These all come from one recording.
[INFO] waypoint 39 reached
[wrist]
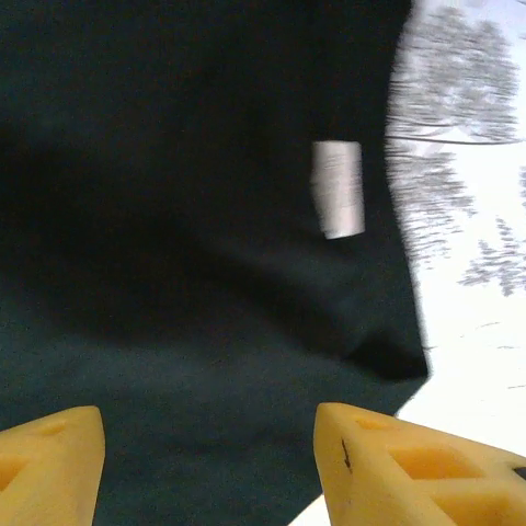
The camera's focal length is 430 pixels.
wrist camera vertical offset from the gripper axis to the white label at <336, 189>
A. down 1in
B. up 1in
B
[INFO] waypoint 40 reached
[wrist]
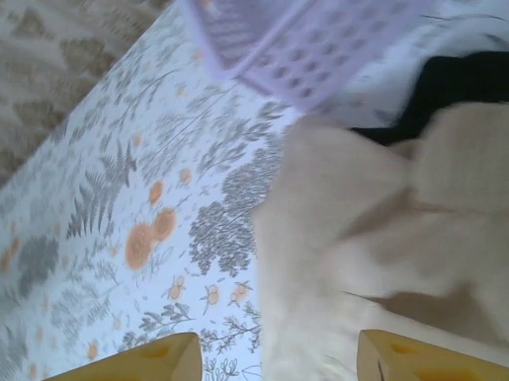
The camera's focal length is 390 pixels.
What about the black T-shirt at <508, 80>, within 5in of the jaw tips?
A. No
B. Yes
A
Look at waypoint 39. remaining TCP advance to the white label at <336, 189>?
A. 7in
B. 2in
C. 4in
C
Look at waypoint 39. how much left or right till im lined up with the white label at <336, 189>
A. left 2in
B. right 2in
B
